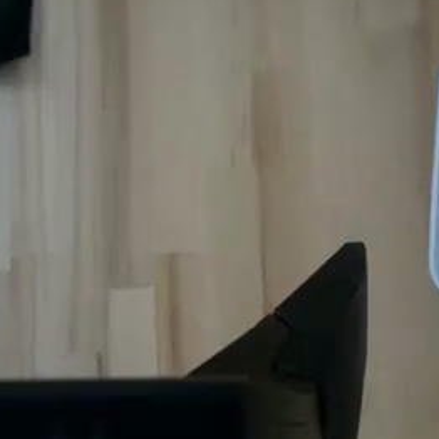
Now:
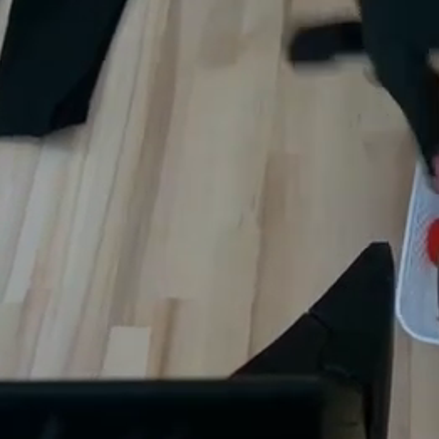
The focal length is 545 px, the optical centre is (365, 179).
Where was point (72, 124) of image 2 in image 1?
[14, 58]
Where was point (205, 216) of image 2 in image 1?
[190, 155]
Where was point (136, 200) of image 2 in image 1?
[108, 142]
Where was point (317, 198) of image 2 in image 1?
[319, 120]
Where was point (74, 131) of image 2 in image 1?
[19, 64]
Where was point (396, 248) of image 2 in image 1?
[421, 174]
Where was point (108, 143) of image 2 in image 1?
[61, 75]
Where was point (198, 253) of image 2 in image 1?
[190, 199]
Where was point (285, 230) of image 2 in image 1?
[286, 162]
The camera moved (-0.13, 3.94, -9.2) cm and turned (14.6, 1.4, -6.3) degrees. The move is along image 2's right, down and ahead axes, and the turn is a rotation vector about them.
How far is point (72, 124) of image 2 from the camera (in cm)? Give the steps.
Same point in image 1: (14, 58)
Lens distortion: too large to triangulate
Depth ≈ 57.9 cm
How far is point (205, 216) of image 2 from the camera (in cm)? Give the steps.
Same point in image 1: (190, 155)
Lens distortion: small
Without the rotation = (190, 155) rotated by (-14.6, -1.4, 6.3) degrees = (168, 275)
Shift in y = 275 − 216 = 59 px
Pixels from centre = 275 − 179 = 96 px
Depth = (focal length × move down − pixels from centre × move ahead) ÷ shift = (545 × 3.94 − 96 × (-9.2)) ÷ 59 = (2147.3 − (-883.2)) ÷ 59 = 3030.5 ÷ 59 = 51.4 cm
